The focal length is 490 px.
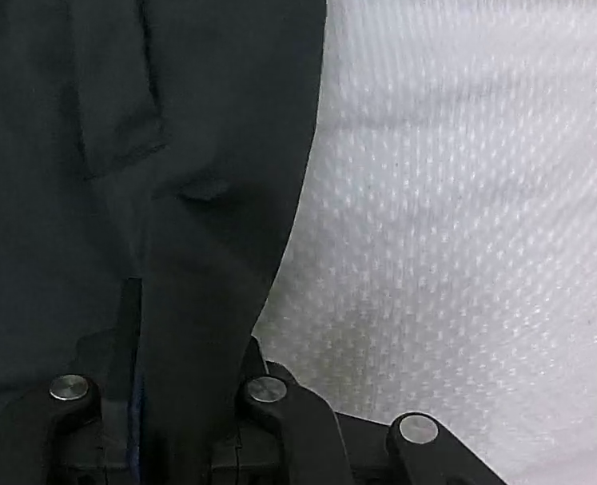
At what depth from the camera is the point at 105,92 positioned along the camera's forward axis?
0.379 ft

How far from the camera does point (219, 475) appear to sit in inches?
2.78

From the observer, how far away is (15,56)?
0.116m

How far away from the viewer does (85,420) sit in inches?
2.83

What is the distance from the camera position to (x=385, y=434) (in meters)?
0.078

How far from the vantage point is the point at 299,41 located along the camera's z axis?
125 millimetres

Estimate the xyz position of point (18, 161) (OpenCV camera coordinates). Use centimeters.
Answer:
(-7.5, -2.1, 11.7)

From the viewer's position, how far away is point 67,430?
6.9cm

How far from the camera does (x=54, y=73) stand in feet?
0.387

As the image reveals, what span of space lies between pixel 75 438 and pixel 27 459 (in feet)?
0.036

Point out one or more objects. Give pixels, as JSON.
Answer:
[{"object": "white cover", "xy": [550, 81]}]

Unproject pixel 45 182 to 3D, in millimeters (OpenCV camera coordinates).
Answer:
(-66, -15, 117)
